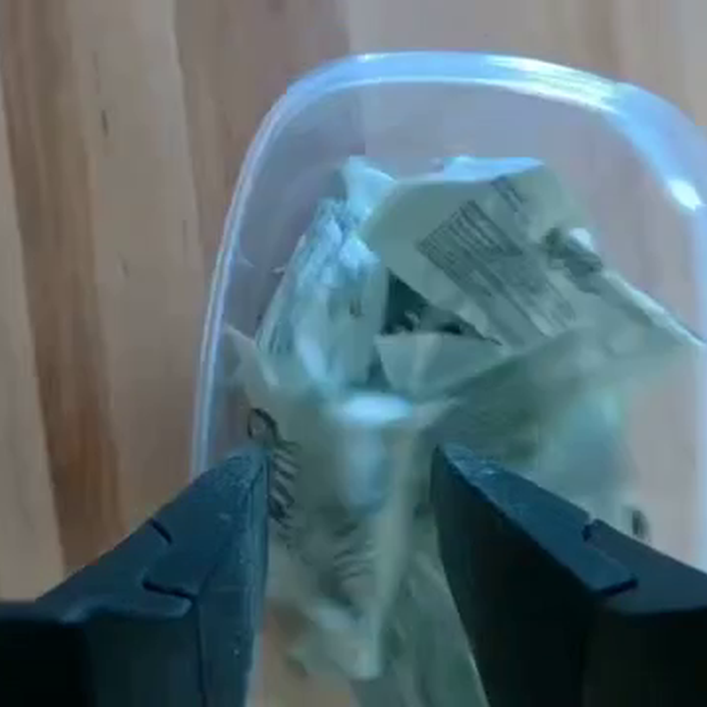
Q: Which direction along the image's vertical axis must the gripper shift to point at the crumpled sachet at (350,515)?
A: down
